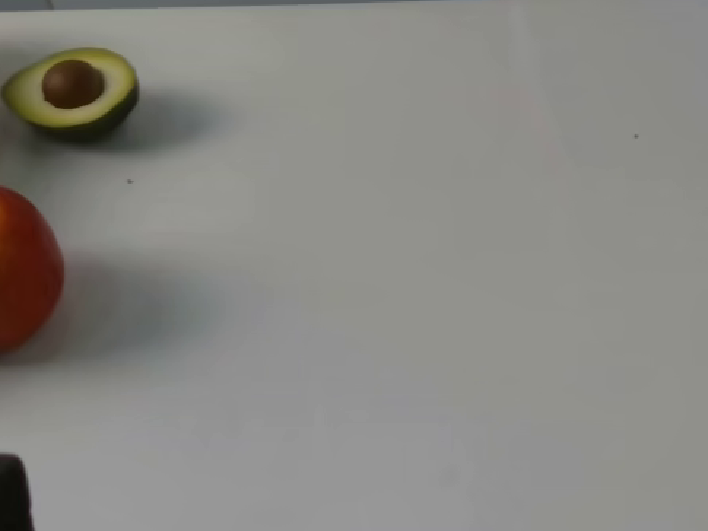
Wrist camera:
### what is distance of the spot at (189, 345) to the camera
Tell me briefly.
It's roughly 18.0 inches from the lens.

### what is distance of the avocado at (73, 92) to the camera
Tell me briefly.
It's roughly 21.1 inches from the lens.

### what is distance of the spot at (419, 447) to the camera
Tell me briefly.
It's roughly 16.4 inches from the lens.

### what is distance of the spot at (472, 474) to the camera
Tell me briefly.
It's roughly 16.0 inches from the lens.

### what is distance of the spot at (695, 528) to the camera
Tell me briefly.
It's roughly 15.3 inches from the lens.

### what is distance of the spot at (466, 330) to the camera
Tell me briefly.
It's roughly 18.1 inches from the lens.

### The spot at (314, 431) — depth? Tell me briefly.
Approximately 16.6 inches.

